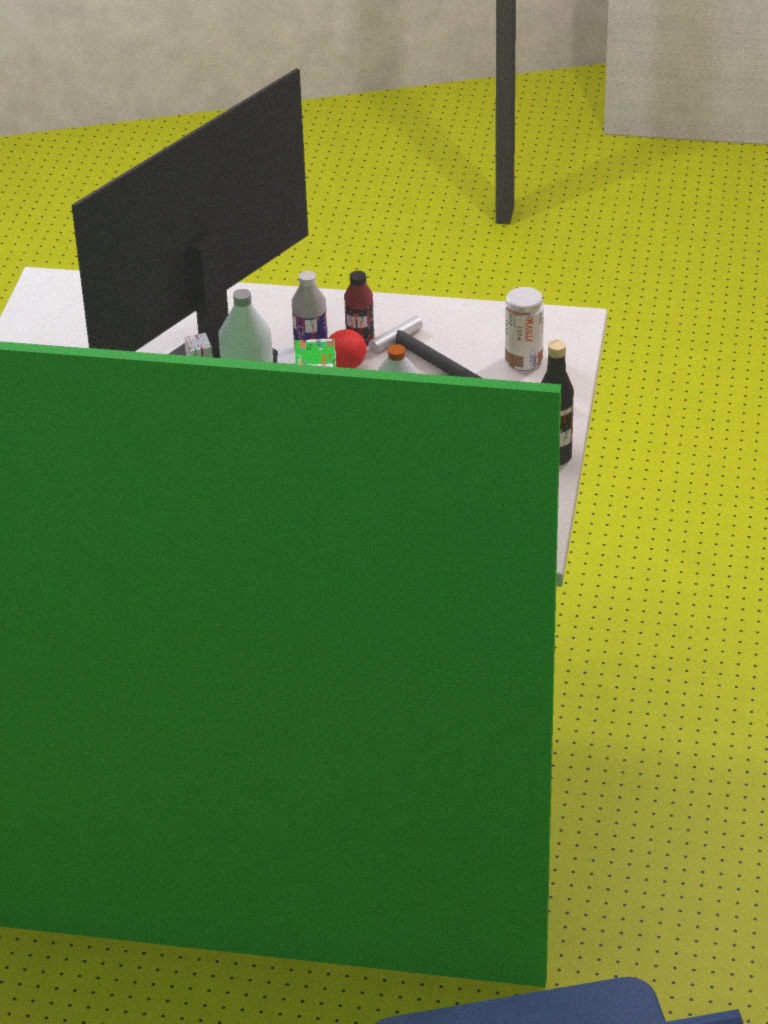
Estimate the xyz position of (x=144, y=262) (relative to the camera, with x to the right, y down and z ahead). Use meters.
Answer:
(-0.404, -0.421, 4.205)

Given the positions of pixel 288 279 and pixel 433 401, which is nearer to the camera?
pixel 433 401

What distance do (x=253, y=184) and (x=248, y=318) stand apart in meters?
0.348

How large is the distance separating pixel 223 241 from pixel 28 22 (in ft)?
7.523

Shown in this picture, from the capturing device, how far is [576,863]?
178.97 inches

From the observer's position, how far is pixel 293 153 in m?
4.415

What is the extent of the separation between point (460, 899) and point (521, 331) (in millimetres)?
995

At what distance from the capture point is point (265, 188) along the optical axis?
14.405 ft

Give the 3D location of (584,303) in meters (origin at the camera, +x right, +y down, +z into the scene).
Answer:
(0.477, -0.496, 5.932)

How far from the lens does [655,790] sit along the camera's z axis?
4.683 metres

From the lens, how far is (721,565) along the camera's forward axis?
203.93 inches

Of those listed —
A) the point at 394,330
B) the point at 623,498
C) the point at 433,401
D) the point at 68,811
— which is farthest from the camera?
the point at 623,498

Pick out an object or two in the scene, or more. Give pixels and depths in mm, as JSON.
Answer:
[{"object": "hammer", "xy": [418, 347], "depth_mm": 4476}]

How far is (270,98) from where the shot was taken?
4.301 meters

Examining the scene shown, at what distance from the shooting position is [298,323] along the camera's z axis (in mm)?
4428

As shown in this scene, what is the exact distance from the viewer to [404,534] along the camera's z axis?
12.224ft

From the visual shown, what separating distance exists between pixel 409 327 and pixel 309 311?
0.217 metres

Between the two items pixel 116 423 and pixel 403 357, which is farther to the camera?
pixel 403 357
